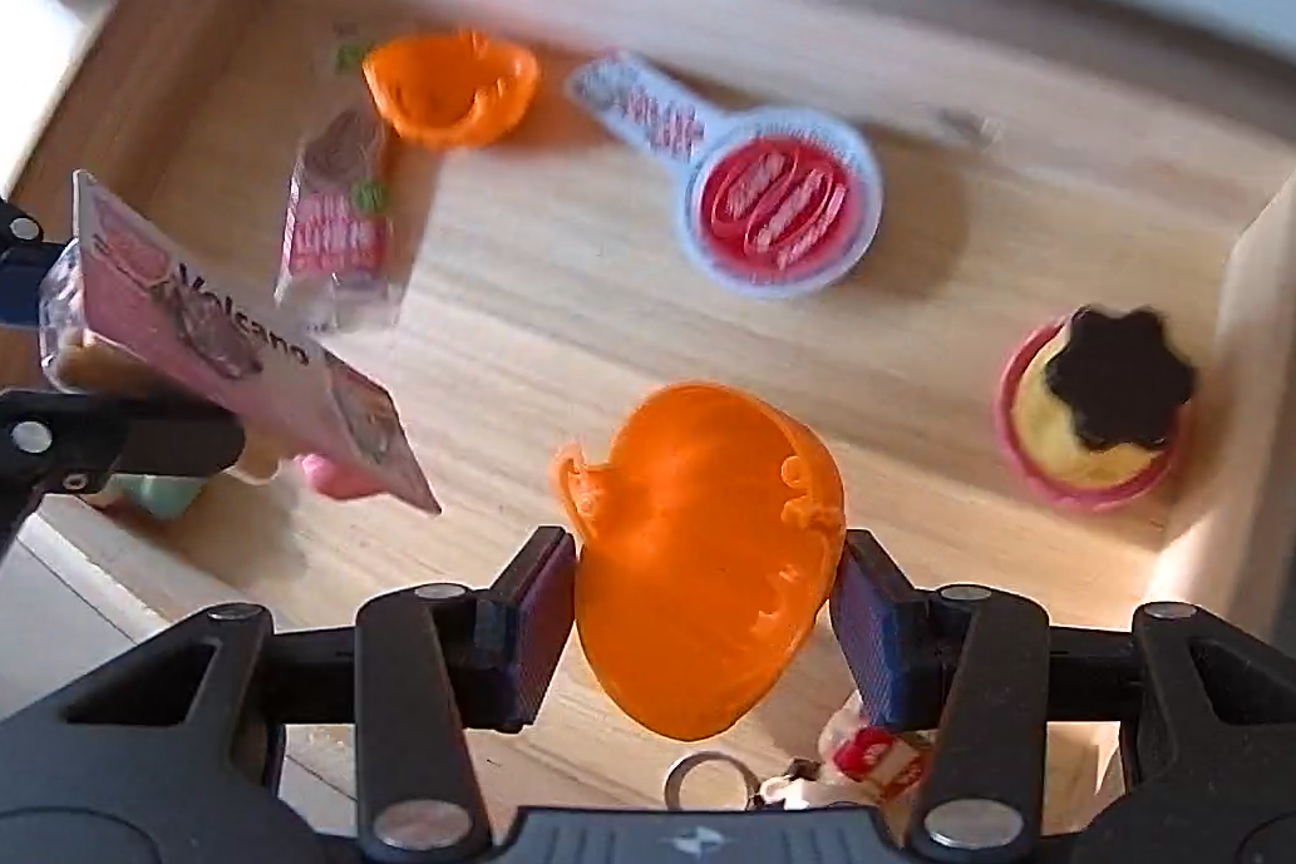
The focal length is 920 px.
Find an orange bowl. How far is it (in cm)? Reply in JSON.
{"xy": [705, 531], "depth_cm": 11.4}
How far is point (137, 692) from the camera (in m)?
0.067
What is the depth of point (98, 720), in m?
0.063
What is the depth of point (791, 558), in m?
0.113
